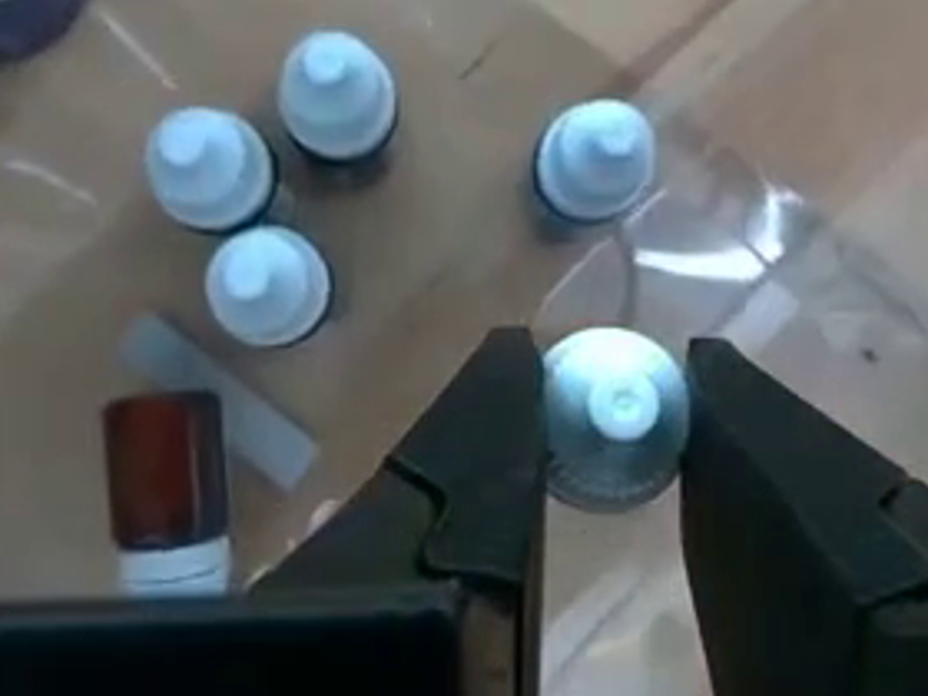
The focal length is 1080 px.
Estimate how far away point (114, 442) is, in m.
0.171
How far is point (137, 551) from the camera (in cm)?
16.8
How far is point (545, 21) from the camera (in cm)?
20.6
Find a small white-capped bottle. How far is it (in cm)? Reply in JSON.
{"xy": [207, 150], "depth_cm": 15.1}
